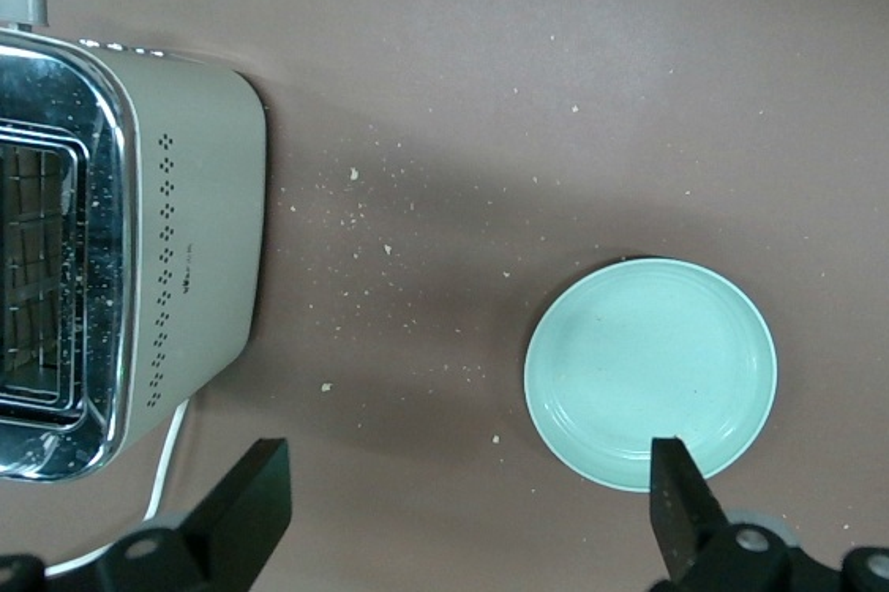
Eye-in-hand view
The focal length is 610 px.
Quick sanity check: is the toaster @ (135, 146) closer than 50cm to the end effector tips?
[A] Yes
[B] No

[A] Yes

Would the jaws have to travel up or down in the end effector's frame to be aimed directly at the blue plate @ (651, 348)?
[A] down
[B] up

[A] down

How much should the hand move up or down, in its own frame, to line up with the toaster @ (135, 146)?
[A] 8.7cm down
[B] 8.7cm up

[B] 8.7cm up

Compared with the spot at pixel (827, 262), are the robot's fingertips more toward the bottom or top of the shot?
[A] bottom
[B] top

[A] bottom

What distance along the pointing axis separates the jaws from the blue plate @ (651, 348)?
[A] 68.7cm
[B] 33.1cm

[B] 33.1cm

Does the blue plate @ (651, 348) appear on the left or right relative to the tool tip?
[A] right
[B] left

[A] right

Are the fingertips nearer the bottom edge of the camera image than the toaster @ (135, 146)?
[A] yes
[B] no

[A] yes

